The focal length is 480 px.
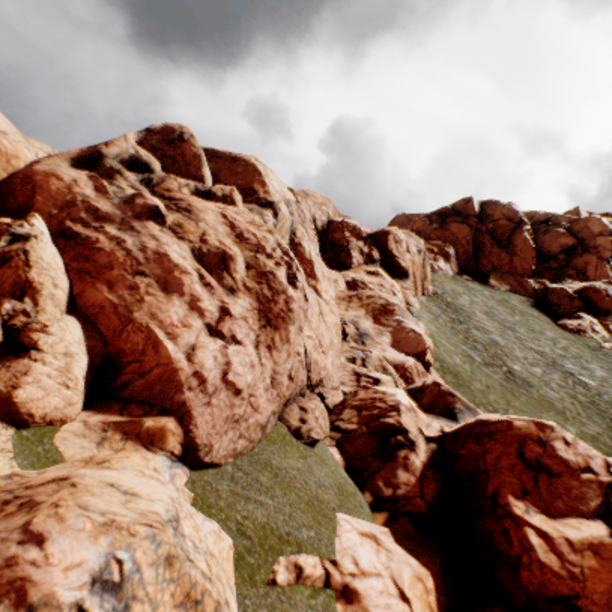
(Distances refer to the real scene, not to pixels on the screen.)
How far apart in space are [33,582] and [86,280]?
7749 millimetres

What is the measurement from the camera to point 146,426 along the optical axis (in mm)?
9308

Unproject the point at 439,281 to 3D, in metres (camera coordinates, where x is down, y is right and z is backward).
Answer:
(-2.43, 14.24, -52.55)

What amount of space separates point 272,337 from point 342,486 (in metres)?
4.20

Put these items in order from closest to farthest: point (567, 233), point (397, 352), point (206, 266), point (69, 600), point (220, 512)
point (69, 600) < point (220, 512) < point (206, 266) < point (397, 352) < point (567, 233)

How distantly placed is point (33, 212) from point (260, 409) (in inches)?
282

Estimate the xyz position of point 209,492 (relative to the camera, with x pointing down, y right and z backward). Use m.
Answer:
(3.77, -1.96, -9.40)

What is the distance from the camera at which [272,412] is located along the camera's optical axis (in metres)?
12.1

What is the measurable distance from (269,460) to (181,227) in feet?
21.1

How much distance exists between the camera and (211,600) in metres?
5.49

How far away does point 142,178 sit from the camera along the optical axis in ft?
46.1

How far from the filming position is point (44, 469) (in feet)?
25.5

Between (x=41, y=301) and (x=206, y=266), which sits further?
(x=206, y=266)

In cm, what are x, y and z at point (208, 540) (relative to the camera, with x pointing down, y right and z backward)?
(407, -171, -802)

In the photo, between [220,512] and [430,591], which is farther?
[430,591]

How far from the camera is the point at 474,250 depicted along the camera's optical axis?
202 ft

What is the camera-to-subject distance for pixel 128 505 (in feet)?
18.6

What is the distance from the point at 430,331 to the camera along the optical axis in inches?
1421

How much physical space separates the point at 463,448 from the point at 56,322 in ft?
36.0

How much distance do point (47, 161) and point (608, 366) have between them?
5019cm

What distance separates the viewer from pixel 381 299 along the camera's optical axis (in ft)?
96.3

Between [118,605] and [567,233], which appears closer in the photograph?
[118,605]

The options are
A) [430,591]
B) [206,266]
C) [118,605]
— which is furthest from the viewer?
[206,266]
